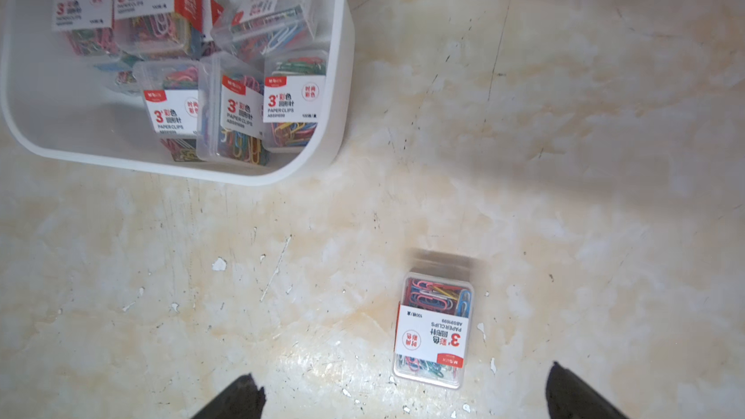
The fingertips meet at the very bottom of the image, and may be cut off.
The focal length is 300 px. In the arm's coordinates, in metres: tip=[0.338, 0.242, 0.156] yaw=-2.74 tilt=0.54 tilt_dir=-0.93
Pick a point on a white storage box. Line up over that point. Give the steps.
White storage box: at (71, 119)
Going straight down, the gripper lands at: (428, 308)
Gap right in the image ≈ -0.285 m
Gap up in the image ≈ 0.134 m
Image right, in the arm's axes = (cos(yaw), sin(yaw)) = (cos(-2.74), sin(-2.74)) = (-0.920, -0.391)
Image up, in the arm's axes = (-sin(yaw), cos(yaw)) = (0.391, -0.920)
Move = gap right × image right + gap up × image up = -0.285 × (-0.920, -0.391) + 0.134 × (0.391, -0.920) = (0.315, -0.012) m
Goal = tip + move = (0.338, 0.242) + (0.315, -0.012) = (0.653, 0.230) m
Distance to move = √(0.315² + (-0.012)²) = 0.315 m
Lined up to begin with (within 0.02 m)? 0.315 ≥ 0.02, so no
